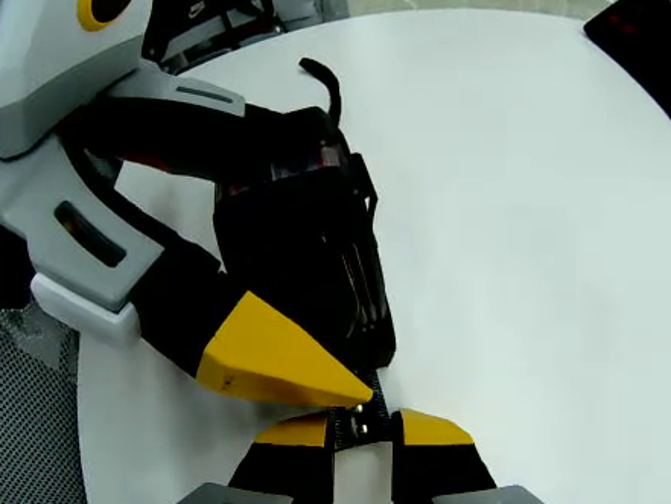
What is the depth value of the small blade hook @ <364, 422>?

Around 0.106 m.

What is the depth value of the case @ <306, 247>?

Around 0.088 m.

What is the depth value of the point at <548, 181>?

Around 0.163 m.

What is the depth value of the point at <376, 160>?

Around 0.191 m.

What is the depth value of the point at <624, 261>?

Around 0.129 m.

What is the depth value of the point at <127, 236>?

Around 0.076 m.

